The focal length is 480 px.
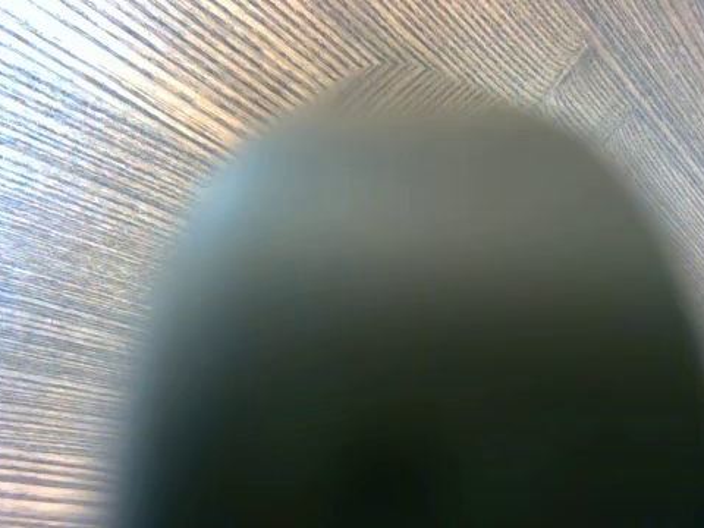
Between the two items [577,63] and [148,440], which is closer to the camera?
[577,63]

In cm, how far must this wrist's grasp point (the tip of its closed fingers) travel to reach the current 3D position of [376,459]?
16.6

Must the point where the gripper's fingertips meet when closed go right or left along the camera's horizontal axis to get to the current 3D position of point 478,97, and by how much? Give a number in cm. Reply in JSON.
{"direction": "right", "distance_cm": 3.5}

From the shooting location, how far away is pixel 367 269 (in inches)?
7.16

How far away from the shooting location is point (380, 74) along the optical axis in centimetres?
14.0

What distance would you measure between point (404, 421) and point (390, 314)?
2.85 inches

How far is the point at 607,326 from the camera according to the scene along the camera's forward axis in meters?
0.26

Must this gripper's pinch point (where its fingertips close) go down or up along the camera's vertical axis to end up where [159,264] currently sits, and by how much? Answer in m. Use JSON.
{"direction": "up", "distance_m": 0.034}

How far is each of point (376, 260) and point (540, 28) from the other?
0.10 meters

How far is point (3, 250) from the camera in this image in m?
0.13

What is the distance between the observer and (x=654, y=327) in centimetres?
27.4

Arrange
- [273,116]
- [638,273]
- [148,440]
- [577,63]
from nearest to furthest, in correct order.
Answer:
[273,116] → [577,63] → [148,440] → [638,273]

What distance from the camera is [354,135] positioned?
0.490ft

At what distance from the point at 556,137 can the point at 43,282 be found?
17.4cm

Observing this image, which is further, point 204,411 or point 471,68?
point 204,411

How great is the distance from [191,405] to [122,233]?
76mm

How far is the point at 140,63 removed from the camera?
0.12 m

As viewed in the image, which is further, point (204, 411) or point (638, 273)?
point (638, 273)

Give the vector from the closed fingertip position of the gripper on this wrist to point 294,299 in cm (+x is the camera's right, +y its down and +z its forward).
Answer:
(-2.8, -2.1, 8.3)

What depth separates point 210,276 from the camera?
159mm

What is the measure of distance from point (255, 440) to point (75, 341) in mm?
89

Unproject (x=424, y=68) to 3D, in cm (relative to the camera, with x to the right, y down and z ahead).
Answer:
(2.2, -5.9, 14.3)

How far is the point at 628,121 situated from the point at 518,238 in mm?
62

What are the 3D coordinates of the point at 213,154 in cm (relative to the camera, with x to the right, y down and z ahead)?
(-3.9, -3.1, 13.7)

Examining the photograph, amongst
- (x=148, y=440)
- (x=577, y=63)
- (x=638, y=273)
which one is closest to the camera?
(x=577, y=63)

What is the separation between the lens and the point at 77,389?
16.0 cm

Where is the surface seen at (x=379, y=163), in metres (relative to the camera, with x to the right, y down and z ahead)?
(0.009, -0.034, 0.159)
